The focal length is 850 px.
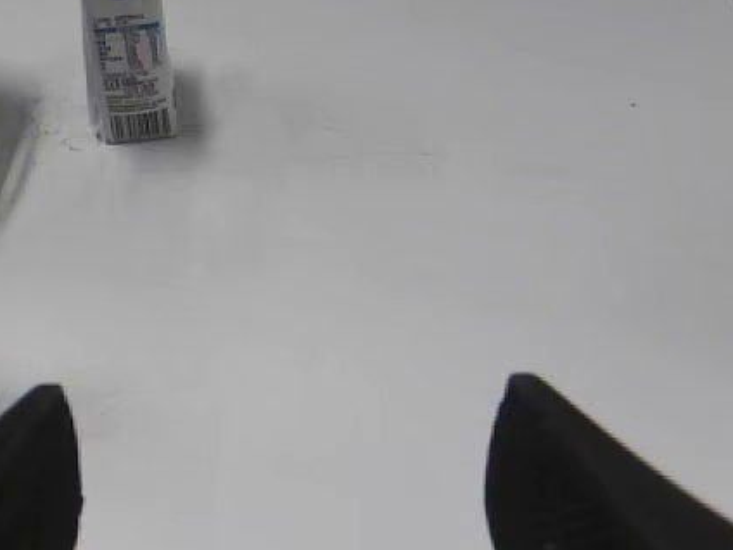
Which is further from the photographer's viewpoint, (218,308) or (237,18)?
(237,18)

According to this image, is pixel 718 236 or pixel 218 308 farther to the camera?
pixel 718 236

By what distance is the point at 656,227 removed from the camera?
1.503 ft

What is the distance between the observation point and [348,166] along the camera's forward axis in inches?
18.14

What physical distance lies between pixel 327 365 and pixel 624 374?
5.32 inches

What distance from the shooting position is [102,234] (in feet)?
1.351

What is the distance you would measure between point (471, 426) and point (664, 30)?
1.098 ft

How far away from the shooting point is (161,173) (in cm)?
44.2

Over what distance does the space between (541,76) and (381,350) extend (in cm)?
23.1

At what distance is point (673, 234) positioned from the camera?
457 millimetres

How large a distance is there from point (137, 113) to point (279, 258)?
112 mm

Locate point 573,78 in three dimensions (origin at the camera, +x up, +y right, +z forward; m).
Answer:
(0.119, 0.125, 0.530)

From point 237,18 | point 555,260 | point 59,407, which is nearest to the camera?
point 59,407

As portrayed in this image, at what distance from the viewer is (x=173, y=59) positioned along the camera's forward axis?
0.502m

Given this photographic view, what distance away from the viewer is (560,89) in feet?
1.711

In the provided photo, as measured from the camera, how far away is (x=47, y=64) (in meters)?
0.486

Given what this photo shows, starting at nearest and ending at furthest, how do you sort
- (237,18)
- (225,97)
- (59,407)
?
(59,407) → (225,97) → (237,18)

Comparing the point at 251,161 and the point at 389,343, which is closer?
the point at 389,343

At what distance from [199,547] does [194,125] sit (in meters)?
0.239

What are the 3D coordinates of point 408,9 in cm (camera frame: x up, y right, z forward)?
(17.3, 2.7, 55.8)

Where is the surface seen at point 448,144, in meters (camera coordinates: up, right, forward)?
(0.073, 0.046, 0.481)

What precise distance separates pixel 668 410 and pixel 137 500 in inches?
9.13

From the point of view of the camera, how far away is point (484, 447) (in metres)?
0.365
